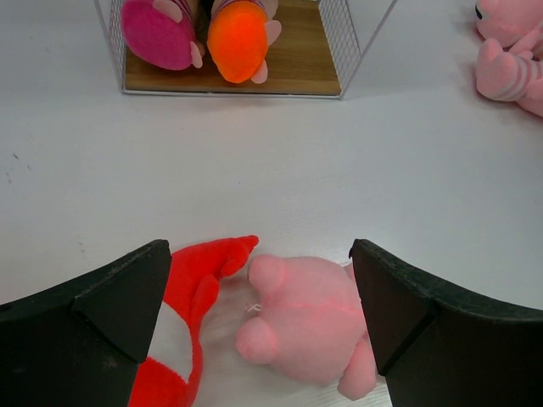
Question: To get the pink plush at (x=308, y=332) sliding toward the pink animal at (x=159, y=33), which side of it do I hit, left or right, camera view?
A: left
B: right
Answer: B

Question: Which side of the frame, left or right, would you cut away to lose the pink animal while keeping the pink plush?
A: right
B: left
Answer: B

